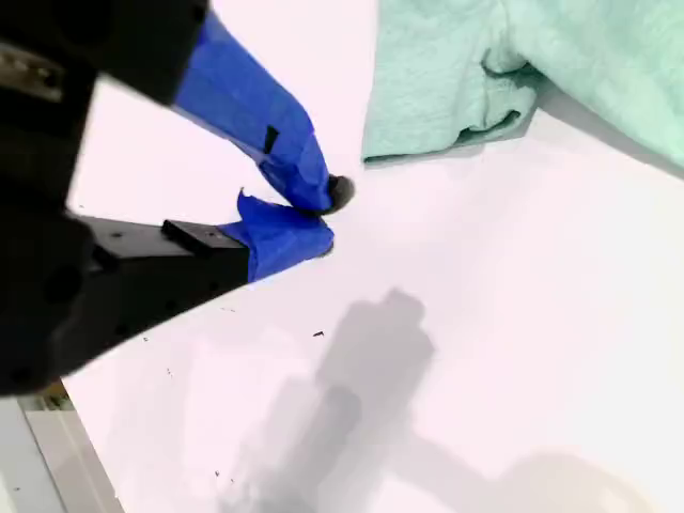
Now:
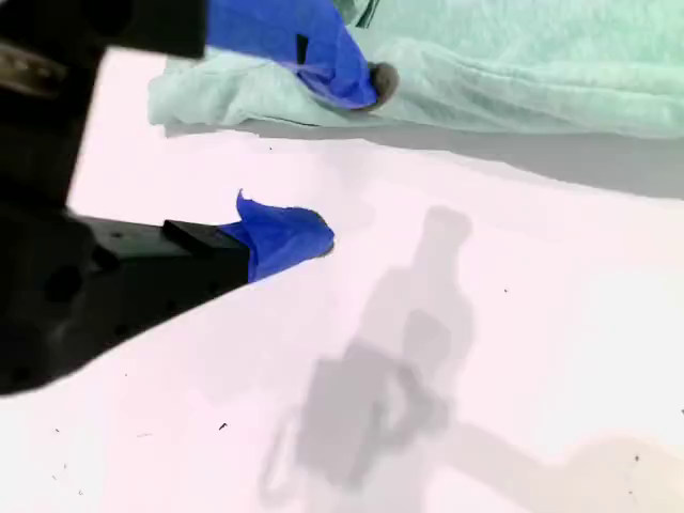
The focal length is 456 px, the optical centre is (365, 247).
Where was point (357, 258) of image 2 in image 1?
[578, 233]
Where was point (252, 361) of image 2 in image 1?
[399, 303]
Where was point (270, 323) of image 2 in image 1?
[433, 270]
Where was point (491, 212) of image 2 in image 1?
out of view
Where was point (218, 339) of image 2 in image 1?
[364, 266]
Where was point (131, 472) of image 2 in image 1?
[234, 361]
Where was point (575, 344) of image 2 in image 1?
out of view
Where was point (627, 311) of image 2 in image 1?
out of view
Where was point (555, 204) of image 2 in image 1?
out of view
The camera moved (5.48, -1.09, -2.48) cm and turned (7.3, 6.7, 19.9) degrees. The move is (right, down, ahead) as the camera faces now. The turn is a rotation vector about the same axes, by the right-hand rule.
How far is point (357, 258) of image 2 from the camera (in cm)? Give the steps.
Match in image 1: (578, 233)
Lens distortion: small
With the camera's turn undone = (578, 233) rotated by (-7.3, -6.7, -19.9) degrees = (509, 230)
Disparity in x = 509 - 357 = 152 px
Pixels from centre = 509 - 365 = 144 px
Depth = (focal length · move right - pixels from centre · move ahead) / disparity = (456 · 5.48 - 144 · (-2.48)) / 152 = (2498.88 - (-357.12)) / 152 = 2856 / 152 = 18.8 cm
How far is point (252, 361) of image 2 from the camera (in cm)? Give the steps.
Match in image 1: (399, 303)
Lens distortion: too large to triangulate
Estimated depth ≈ 20.7 cm
